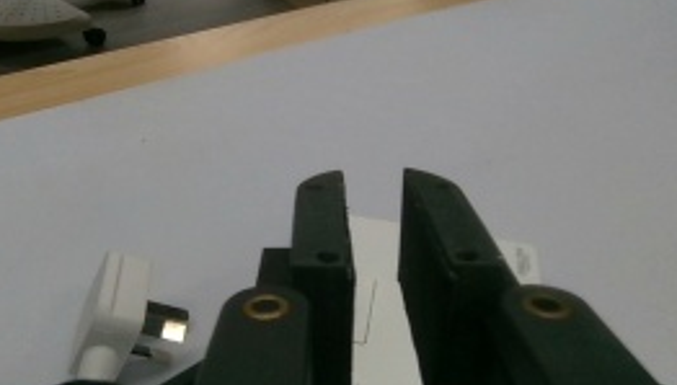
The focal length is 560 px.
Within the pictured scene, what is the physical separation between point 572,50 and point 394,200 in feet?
0.784

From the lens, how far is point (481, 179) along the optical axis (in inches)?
11.92

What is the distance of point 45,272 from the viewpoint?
232 millimetres

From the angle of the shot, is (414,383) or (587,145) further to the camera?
(587,145)

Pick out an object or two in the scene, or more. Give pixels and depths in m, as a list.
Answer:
- small white plug (127,311): 0.181 m

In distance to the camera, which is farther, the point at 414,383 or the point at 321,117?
the point at 321,117

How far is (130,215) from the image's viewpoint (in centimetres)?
26.2

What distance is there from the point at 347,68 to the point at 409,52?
0.054 metres

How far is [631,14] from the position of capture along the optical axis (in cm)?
49.9

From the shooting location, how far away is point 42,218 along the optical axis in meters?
0.255

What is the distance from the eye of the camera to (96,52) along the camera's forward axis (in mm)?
1570

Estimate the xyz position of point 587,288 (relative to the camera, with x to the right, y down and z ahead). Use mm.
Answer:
(109, 42, 250)

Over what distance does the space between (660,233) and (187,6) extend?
1.804 meters

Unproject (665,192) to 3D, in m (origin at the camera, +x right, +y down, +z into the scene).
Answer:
(0.174, 0.000, 0.305)

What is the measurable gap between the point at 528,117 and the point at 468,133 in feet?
0.153

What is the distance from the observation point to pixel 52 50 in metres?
1.557

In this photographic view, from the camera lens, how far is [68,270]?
233 mm

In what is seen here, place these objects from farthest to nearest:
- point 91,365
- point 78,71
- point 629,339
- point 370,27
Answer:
point 370,27, point 78,71, point 629,339, point 91,365
